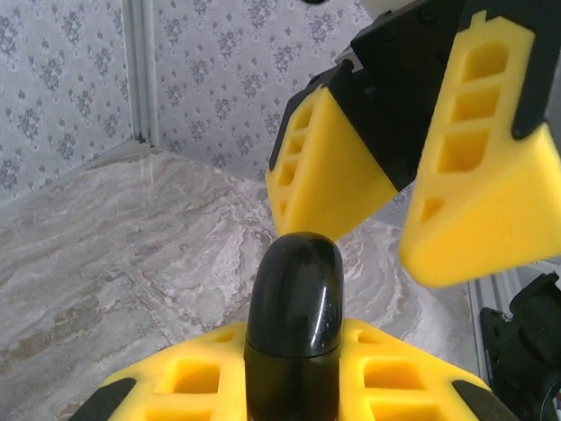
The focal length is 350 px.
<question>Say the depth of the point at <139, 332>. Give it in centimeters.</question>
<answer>Approximately 41.0 centimeters.</answer>
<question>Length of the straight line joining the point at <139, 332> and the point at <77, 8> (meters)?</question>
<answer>approx 0.525 meters</answer>
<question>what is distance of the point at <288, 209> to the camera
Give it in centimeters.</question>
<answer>About 11.6 centimeters from the camera.</answer>
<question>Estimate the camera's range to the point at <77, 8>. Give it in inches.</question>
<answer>Roughly 22.5 inches from the viewpoint.</answer>
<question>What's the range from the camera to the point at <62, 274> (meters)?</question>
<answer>Maybe 0.454 meters.</answer>
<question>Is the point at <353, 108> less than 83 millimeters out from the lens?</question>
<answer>no</answer>
